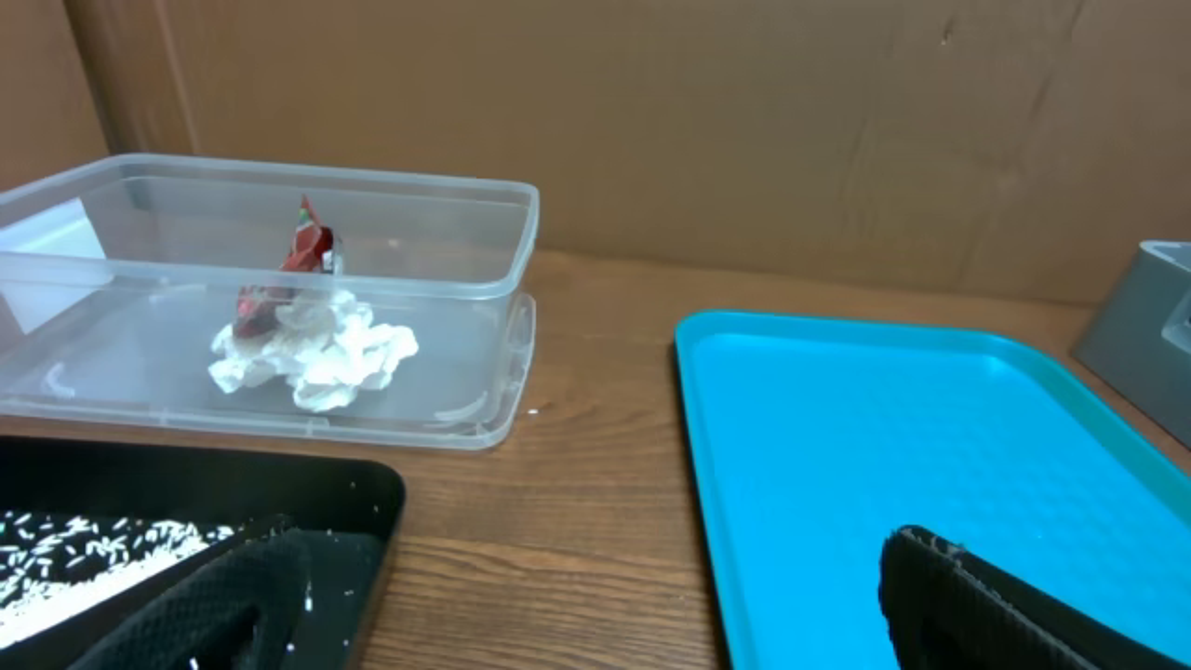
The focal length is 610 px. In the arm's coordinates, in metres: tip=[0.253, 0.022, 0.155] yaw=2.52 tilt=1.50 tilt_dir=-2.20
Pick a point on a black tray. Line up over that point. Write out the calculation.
Black tray: at (101, 481)
Where the gripper would land: below the image
Offset right in the image ~ -0.226 m
Offset up in the image ~ 0.149 m
Image right, in the arm's axes = (cos(yaw), sin(yaw)) = (cos(2.52), sin(2.52)) = (-0.813, 0.582)
Image up, in the arm's axes = (-sin(yaw), cos(yaw)) = (-0.582, -0.813)
Move = offset right * image right + offset up * image up = -0.226 * (-0.813, 0.582) + 0.149 * (-0.582, -0.813) = (0.097, -0.253) m
Goal = tip + move = (0.253, 0.022) + (0.097, -0.253) = (0.350, -0.231) m
Length of the move = sqrt(0.097**2 + (-0.253)**2) = 0.271 m
Lined up before moving (within 0.02 m)? 0.271 >= 0.02, so no
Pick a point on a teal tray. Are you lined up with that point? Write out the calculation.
Teal tray: at (875, 427)
Where the gripper would land: below the image
Offset right in the image ~ 0.205 m
Offset up in the image ~ 0.260 m
Image right, in the arm's axes = (cos(yaw), sin(yaw)) = (cos(2.52), sin(2.52)) = (-0.813, 0.582)
Image up, in the arm's axes = (-sin(yaw), cos(yaw)) = (-0.582, -0.813)
Move = offset right * image right + offset up * image up = 0.205 * (-0.813, 0.582) + 0.260 * (-0.582, -0.813) = (-0.318, -0.092) m
Goal = tip + move = (0.253, 0.022) + (-0.318, -0.092) = (-0.065, -0.070) m
Length of the move = sqrt((-0.318)**2 + (-0.092)**2) = 0.331 m
Lined up (within 0.02 m)? 0.331 >= 0.02, so no
